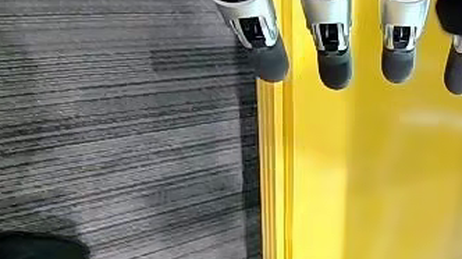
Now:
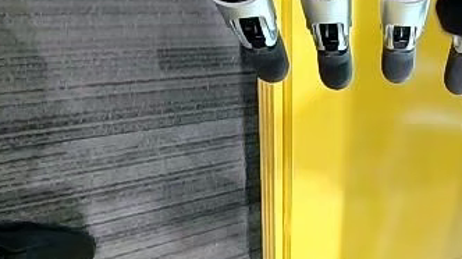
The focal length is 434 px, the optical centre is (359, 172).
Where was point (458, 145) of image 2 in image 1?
[459, 144]
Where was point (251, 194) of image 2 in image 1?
[248, 198]
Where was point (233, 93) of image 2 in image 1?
[229, 95]
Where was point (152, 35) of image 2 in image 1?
[145, 36]
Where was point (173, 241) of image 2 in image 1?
[169, 248]
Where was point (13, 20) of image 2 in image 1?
[1, 21]
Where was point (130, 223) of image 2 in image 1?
[124, 230]
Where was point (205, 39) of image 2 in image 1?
[200, 39]
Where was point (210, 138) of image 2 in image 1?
[207, 141]
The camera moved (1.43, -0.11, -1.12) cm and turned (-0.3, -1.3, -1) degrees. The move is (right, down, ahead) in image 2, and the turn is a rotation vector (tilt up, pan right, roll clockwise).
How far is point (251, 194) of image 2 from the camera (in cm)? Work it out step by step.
Same point in image 1: (248, 198)
Lens distortion: small
With the camera's turn undone = (248, 198) rotated by (0.3, 1.3, 1) degrees = (258, 194)
Parallax in x = 258 − 251 = 7 px, too small to triangulate
Depth by eye ≈ 71.3 cm
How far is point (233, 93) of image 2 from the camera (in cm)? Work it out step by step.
Same point in image 1: (229, 95)
Lens distortion: small
With the camera's turn undone = (229, 95) rotated by (0.3, 1.3, 1) degrees = (241, 91)
Parallax in x = 241 − 233 = 8 px, too small to triangulate
Depth by eye ≈ 63.3 cm
